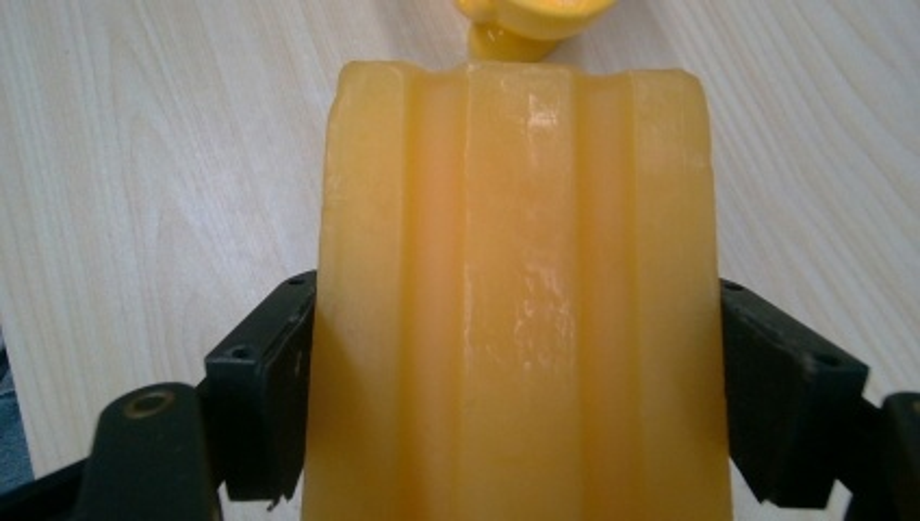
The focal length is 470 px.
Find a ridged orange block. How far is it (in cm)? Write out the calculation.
Location: (515, 387)
Endpoints: (320, 291), (717, 291)
Span in pixels = 717 − 320 = 397 px
Real span ≈ 6.7 cm
Distance = focal length × real span ÷ span in pixels = 470 × 6.7 ÷ 397 = 7.9 cm
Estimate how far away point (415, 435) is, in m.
0.07
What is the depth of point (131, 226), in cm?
18.8
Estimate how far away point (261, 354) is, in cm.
6.4
